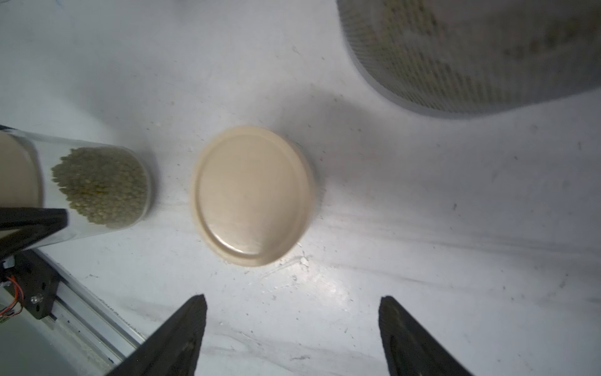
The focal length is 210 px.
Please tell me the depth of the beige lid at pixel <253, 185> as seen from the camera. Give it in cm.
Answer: The depth is 12.4 centimeters.
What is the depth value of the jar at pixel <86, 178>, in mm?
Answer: 170 millimeters.
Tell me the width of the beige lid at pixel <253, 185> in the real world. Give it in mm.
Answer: My estimate is 77 millimeters.
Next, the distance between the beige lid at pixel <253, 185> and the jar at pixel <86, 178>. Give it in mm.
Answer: roughly 150 millimeters
